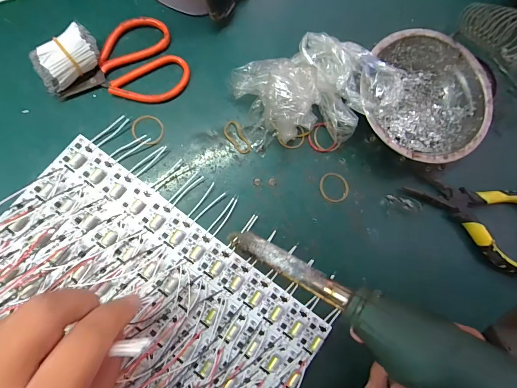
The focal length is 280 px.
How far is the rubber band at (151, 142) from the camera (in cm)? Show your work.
Edge pixels: (130, 130), (164, 130)
Real size ≈ 3.2 cm
Size in the image = 164 - 130 = 34 px
Depth = focal length × real size / size in the image = 280 × 3.2 / 34 = 26.4 cm
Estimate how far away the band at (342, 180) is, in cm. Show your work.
Edge pixels: (333, 172), (333, 203)
Real size ≈ 3.0 cm
Size in the image = 203 - 172 = 31 px
Depth = focal length × real size / size in the image = 280 × 3.0 / 31 = 27.1 cm
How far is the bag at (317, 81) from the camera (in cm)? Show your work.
Edge pixels: (231, 88), (402, 88)
Real size ≈ 15.4 cm
Size in the image = 402 - 231 = 171 px
Depth = focal length × real size / size in the image = 280 × 15.4 / 171 = 25.2 cm
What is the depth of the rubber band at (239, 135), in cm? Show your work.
Edge pixels: (228, 121), (247, 154)
Real size ≈ 3.6 cm
Size in the image = √((247 - 228)² + (154 - 121)²) = 38 px
Depth = focal length × real size / size in the image = 280 × 3.6 / 38 = 26.5 cm
